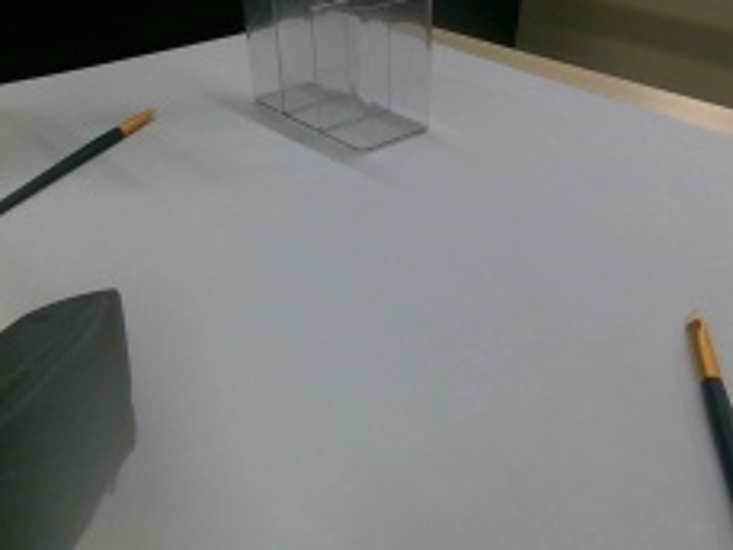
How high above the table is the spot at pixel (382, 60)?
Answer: 2.1 in
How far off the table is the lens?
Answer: 6.8 in
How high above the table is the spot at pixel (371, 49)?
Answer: 2.4 in
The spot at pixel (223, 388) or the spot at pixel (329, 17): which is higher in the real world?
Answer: the spot at pixel (329, 17)
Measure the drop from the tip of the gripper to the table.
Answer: 4.2 in
